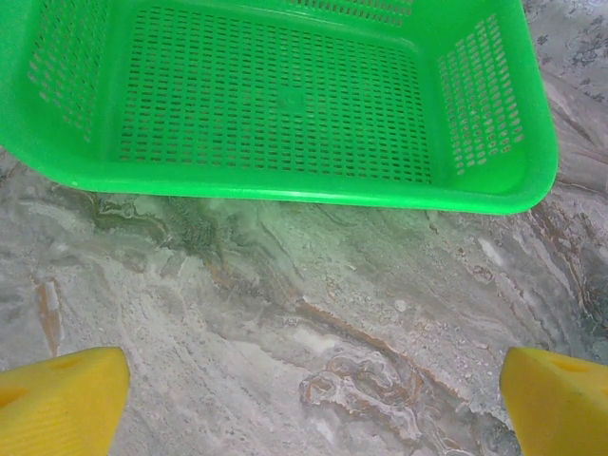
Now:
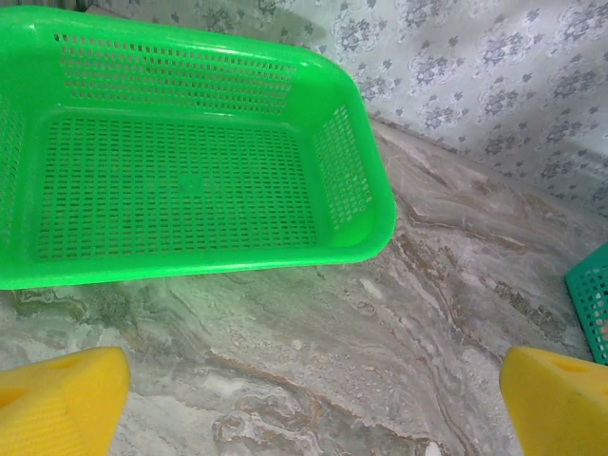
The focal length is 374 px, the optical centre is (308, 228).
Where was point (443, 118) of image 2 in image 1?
[601, 51]
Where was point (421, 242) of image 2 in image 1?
[553, 205]
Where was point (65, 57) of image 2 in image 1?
out of view
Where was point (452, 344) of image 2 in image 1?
[581, 332]
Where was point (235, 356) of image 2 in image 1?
[329, 309]
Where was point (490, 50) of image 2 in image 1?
out of view
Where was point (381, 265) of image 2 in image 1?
[504, 226]
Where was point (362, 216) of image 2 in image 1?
[505, 159]
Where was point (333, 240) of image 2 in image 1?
[454, 188]
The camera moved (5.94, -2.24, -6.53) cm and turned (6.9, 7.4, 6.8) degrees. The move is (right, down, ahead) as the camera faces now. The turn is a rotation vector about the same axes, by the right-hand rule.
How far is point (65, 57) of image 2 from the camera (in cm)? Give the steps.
In image 1: out of view, so can't triangulate
Depth ≈ 36.1 cm
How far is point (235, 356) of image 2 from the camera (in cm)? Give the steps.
In image 1: (329, 309)
Lens distortion: small
Corrected for the turn = (329, 309) rotated by (-6.9, -7.4, -6.8) degrees = (293, 357)
Disparity in x = 293 - 235 = 58 px
Pixels from centre = 293 - 308 = -15 px
Depth = (focal length × move right - pixels from centre × move ahead) / disparity = (374 × 5.94 - (-15) × (-6.53)) / 58 = (2221.56 - 97.95) / 58 = 2123.61 / 58 = 36.6 cm
